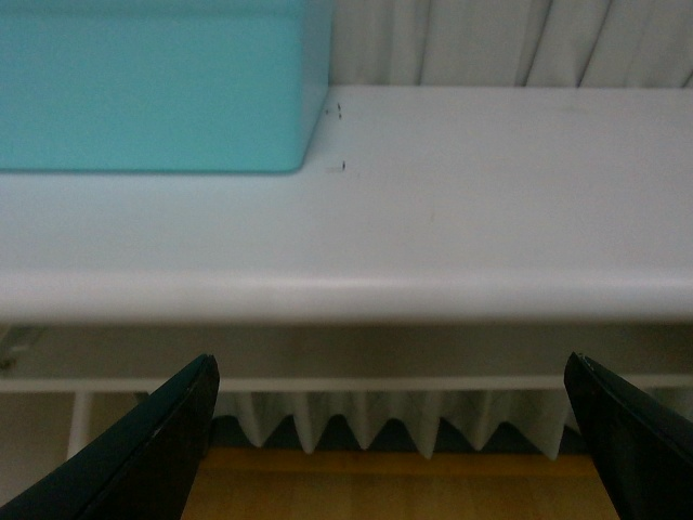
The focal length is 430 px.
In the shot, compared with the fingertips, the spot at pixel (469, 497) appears lower.
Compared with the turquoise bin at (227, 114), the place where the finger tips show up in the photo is lower.
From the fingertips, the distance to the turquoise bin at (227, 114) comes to 0.24 m.
